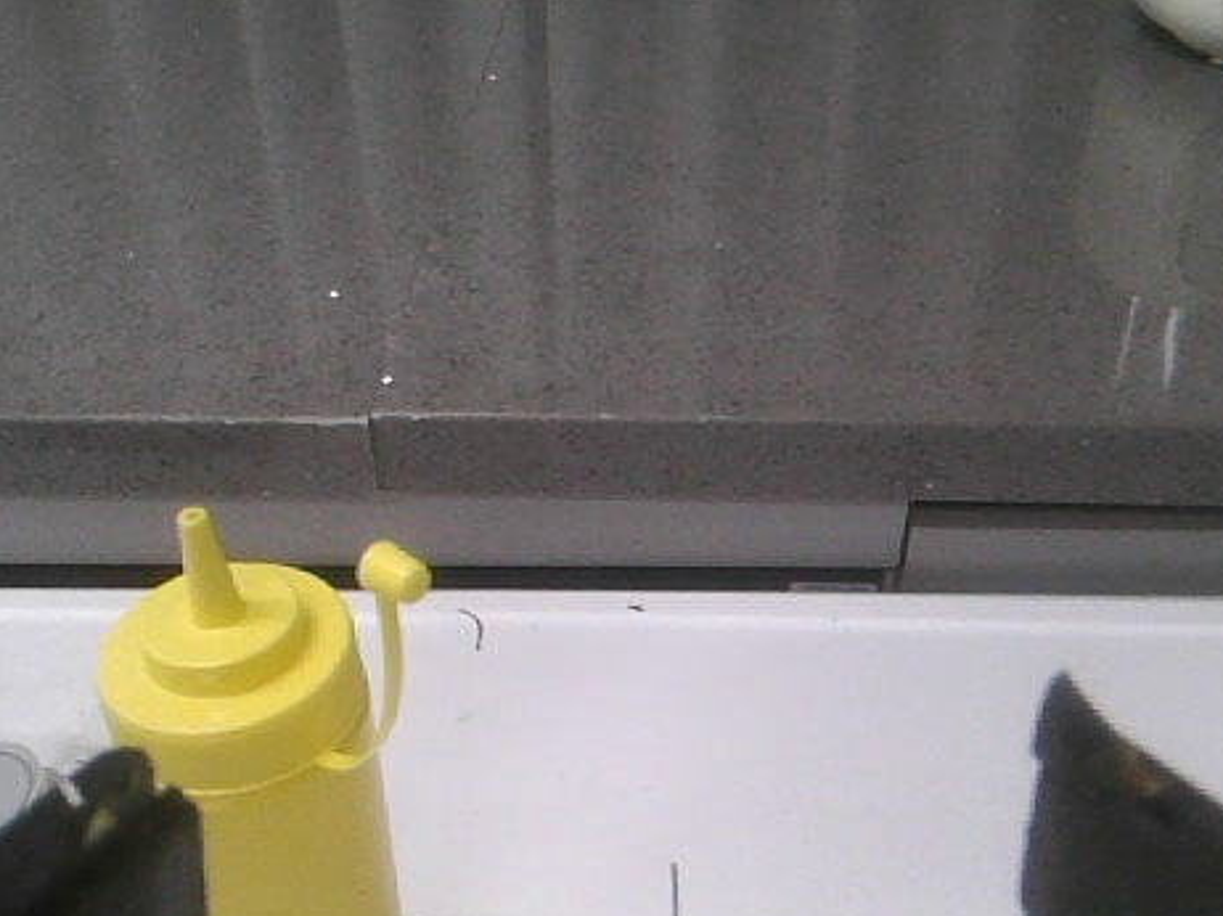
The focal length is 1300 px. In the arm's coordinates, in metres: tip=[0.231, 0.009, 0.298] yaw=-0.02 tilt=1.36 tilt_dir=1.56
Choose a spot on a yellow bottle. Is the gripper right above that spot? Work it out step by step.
Yellow bottle: at (234, 679)
Spot straight below the gripper: below the picture
Offset right in the picture ≈ -0.088 m
Offset up in the picture ≈ 0.142 m
Picture right, in the arm's axes = (cos(yaw), sin(yaw)) = (cos(-0.02), sin(-0.02)) = (1.000, -0.020)
Picture up, in the arm's axes = (-sin(yaw), cos(yaw)) = (0.020, 1.000)
Move = offset right × picture right + offset up × picture up = -0.088 × (1.000, -0.020) + 0.142 × (0.020, 1.000) = (-0.085, 0.144) m
Target = tip + move = (0.231, 0.009) + (-0.085, 0.144) = (0.146, 0.153) m
Length of the move = √((-0.085)² + 0.144²) = 0.167 m
Lined up (within 0.02 m)? 0.167 ≥ 0.02, so no
